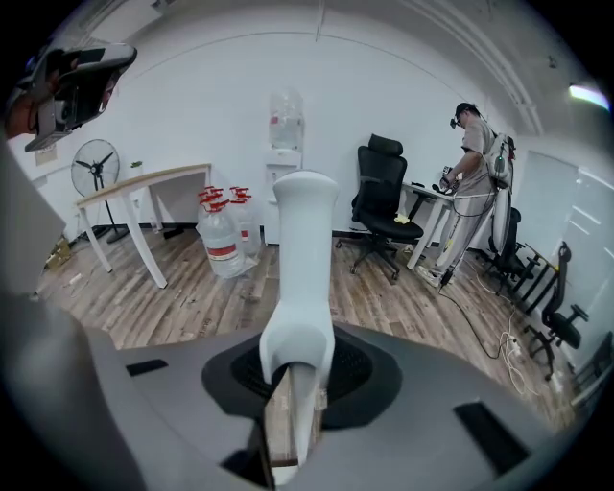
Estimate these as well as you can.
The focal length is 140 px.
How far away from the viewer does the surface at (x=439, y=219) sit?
58.6 in
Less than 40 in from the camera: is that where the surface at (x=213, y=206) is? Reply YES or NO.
YES
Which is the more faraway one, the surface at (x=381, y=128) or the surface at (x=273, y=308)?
the surface at (x=381, y=128)
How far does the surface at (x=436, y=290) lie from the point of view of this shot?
39.7 in
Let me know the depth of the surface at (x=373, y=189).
45.4 in
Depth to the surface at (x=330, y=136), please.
43.1 in
